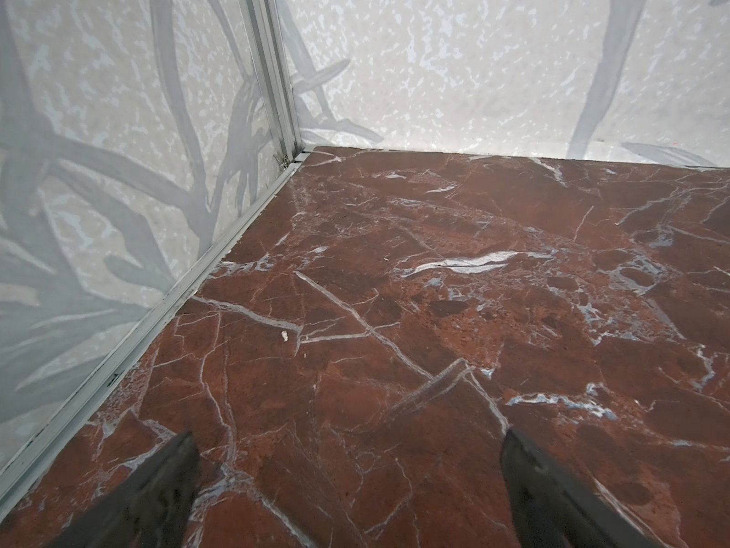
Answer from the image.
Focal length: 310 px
The depth of the surface at <477, 231> is 11.4 inches.
The real-world distance between the surface at <356, 349> and the surface at <664, 68> is approximately 16.0 inches.
Between the surface at <435, 71> and the surface at <241, 319>, the nearer to the camera turns out to be the surface at <241, 319>.
distance from the surface at <241, 319> to the surface at <435, 71> is roughly 13.8 inches
